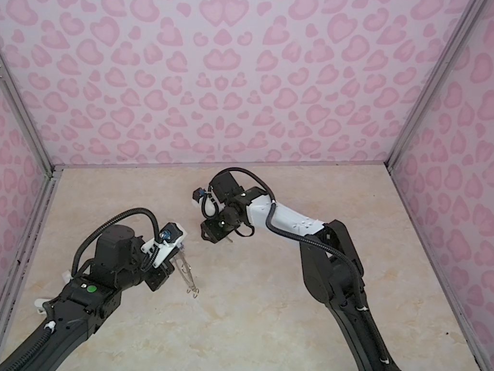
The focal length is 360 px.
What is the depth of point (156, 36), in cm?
93.9
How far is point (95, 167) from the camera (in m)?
1.250
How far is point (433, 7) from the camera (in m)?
0.877
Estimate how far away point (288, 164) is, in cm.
125.6
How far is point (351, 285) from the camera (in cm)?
61.9
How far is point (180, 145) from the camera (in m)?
1.210
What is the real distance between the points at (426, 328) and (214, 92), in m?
0.832
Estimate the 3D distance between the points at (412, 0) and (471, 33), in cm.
17.5
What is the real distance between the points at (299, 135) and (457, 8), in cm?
50.3
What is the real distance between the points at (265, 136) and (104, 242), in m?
0.746
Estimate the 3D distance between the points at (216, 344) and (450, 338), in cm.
56.4
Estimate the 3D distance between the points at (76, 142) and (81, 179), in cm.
12.2
